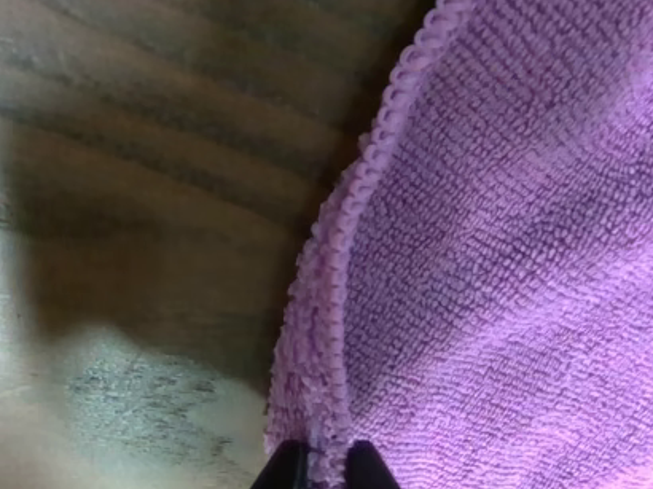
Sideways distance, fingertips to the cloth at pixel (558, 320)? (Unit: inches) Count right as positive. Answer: 2.0
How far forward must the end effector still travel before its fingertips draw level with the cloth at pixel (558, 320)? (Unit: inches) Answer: 0.9
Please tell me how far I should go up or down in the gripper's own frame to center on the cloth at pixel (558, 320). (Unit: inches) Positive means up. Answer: 0.7
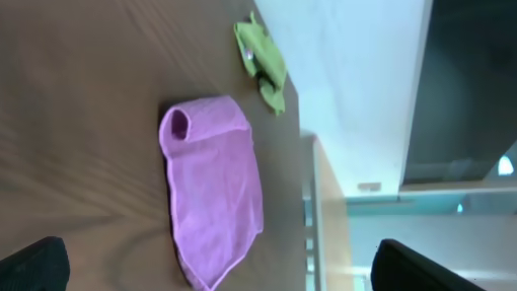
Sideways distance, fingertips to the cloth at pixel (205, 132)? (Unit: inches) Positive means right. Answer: -0.5
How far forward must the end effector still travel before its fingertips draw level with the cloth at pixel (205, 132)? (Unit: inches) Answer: 10.5
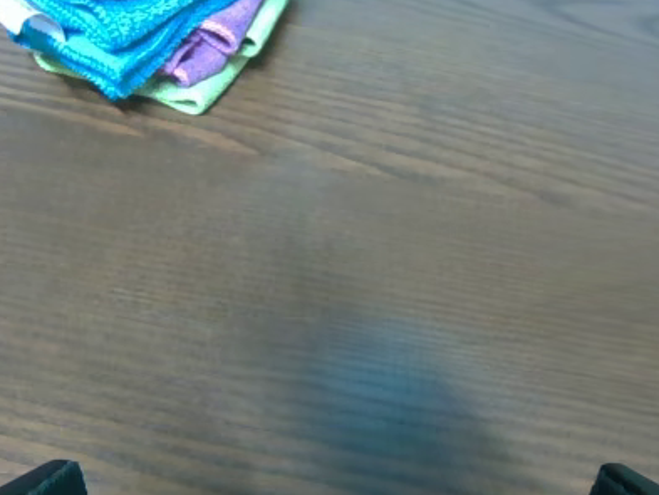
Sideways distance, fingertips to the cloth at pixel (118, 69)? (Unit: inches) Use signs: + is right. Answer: -4.1
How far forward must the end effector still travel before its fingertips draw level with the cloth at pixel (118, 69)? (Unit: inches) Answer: 8.4
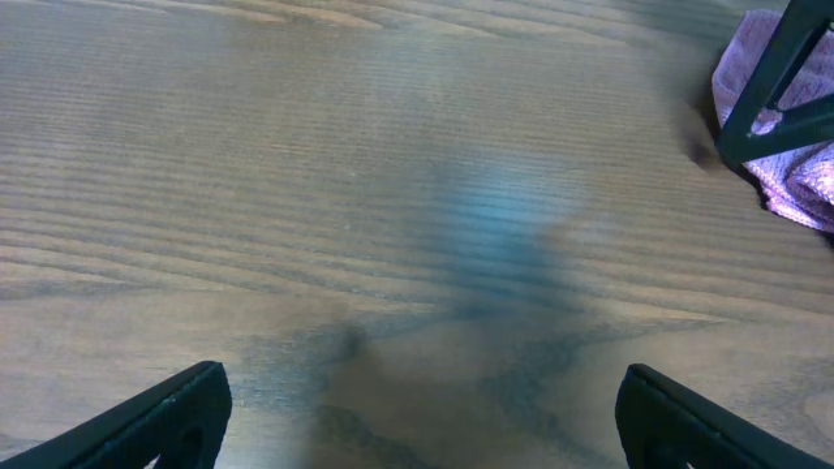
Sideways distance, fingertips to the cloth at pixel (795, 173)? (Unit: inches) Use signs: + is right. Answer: 7.3
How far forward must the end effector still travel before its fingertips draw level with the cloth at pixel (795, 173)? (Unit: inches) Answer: 5.1
